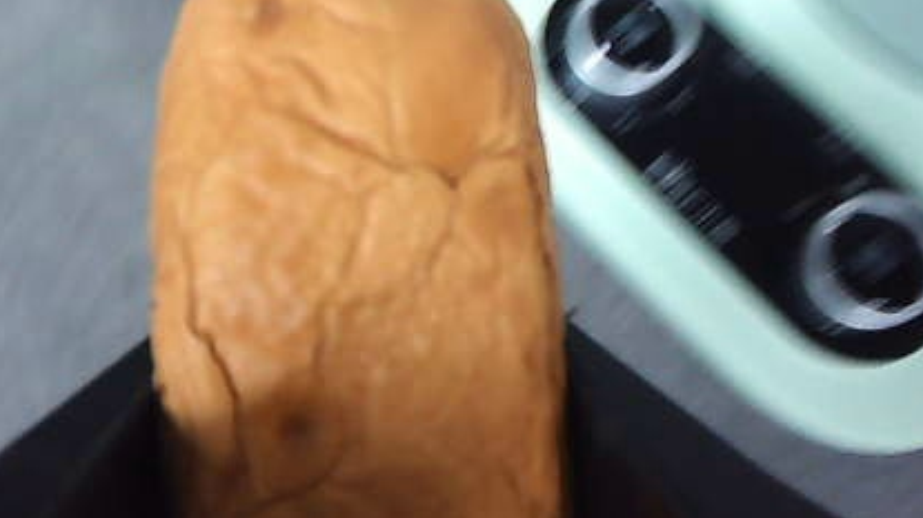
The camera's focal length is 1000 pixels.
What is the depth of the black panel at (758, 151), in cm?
28.1
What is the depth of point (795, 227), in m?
0.274
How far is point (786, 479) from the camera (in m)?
0.314
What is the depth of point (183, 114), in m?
0.112
